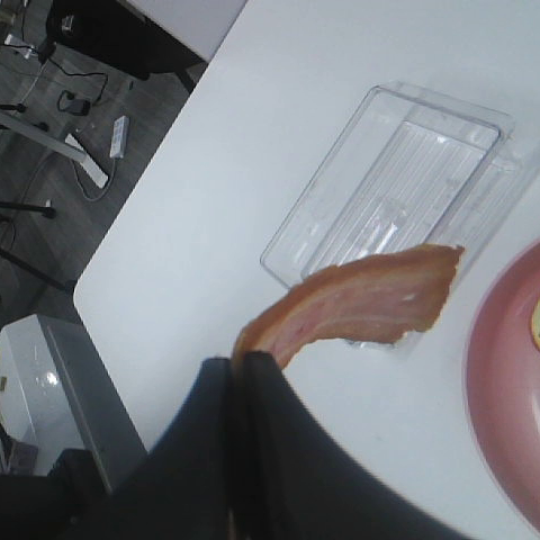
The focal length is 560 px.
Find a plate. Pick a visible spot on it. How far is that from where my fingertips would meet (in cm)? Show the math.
Where the fingertips would meet: at (227, 395), depth ≈ 12.0 cm
Plate: at (531, 433), depth ≈ 35.3 cm
Ahead = object depth − fingertip depth = 35.3 − 12.0 = 23.3 cm
Right of the fingertips ≈ 18.9 cm
Down from the fingertips ≈ 8.3 cm
Straight-line distance = √(ahead² + right² + down²) = √(23.3² + 18.9² + 8.3²) = 31.1 cm
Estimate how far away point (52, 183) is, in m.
3.040
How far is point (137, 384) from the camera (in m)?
0.661
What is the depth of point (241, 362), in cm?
11.4
